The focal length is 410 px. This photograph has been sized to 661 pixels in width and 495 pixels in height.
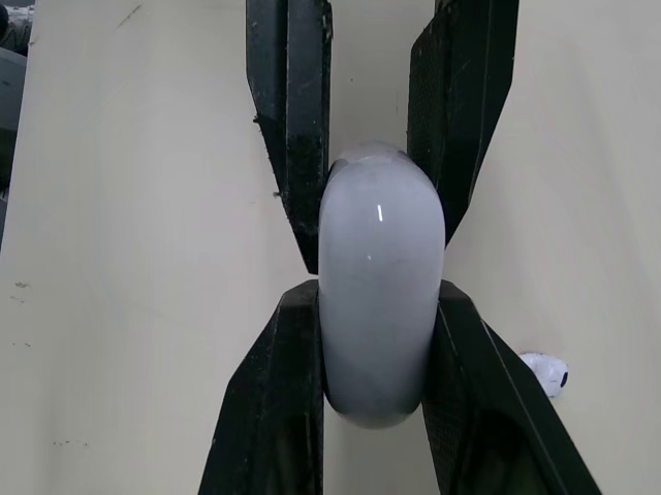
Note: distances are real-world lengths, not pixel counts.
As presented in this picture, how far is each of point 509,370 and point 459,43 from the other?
0.184 ft

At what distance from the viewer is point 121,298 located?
0.524 ft

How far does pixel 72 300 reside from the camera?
0.520 ft

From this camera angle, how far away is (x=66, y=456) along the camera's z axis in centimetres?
14.9

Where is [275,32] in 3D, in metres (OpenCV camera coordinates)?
(-0.010, -0.037, 0.069)

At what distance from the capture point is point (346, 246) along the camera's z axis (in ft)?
0.21

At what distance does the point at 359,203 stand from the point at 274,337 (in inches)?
1.03

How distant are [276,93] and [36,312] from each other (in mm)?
147

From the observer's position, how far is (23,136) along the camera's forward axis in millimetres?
170

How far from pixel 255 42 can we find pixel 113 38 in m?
0.15

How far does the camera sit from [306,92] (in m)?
0.07

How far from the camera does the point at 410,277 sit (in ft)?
0.21

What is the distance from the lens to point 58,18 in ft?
0.60

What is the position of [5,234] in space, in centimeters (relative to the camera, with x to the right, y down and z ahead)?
(-13.2, -0.6, 16.1)

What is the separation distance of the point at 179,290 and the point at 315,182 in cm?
10.9

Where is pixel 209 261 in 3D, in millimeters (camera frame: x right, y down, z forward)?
(-50, 5, 165)

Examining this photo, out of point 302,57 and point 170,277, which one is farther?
point 170,277

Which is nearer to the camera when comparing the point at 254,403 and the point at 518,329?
the point at 254,403

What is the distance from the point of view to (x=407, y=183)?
0.215 ft

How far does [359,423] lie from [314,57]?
65 millimetres
